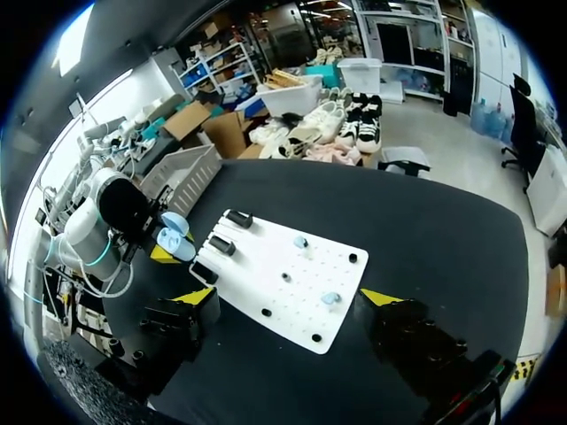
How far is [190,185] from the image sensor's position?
0.441 metres

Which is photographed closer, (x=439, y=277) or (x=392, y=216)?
(x=439, y=277)

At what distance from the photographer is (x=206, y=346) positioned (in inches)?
9.67

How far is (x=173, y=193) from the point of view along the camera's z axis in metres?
0.394

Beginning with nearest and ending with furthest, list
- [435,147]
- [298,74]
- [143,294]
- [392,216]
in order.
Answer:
[392,216]
[143,294]
[298,74]
[435,147]

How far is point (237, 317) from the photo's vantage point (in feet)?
0.864

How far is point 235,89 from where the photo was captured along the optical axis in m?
2.838

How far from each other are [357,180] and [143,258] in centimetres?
59.9

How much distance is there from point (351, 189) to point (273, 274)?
0.207m

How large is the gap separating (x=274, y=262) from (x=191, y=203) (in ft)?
1.040

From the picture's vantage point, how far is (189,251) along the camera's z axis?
18.6 centimetres

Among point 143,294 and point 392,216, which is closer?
point 392,216

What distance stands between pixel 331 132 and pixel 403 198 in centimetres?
65.2

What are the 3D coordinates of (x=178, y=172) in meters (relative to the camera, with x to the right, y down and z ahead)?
(-0.441, -0.203, 0.647)

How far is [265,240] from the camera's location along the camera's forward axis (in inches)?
12.64

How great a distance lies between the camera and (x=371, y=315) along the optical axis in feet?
0.250

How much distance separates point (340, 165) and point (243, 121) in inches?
66.70

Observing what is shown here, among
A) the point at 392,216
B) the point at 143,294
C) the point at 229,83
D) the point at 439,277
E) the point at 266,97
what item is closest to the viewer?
the point at 439,277

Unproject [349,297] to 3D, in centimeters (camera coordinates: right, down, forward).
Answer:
(8.3, 10.0, 22.7)

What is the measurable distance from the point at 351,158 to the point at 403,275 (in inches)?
20.04

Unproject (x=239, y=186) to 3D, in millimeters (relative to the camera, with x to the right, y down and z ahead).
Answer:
(-118, -89, 445)

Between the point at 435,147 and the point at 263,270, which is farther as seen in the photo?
the point at 435,147

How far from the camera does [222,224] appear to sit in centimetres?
37.7
